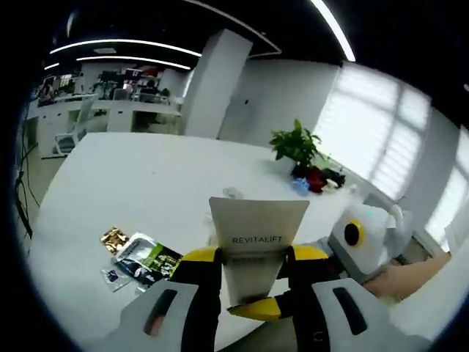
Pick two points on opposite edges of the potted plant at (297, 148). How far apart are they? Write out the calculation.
True size ≈ 31.6 cm
Opposite edges: (276, 131), (311, 160)
Size in the image = √((311 - 276)² + (160 - 131)²) = 45 px
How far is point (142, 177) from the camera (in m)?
0.474
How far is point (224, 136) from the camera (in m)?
3.566
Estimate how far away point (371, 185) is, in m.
1.642
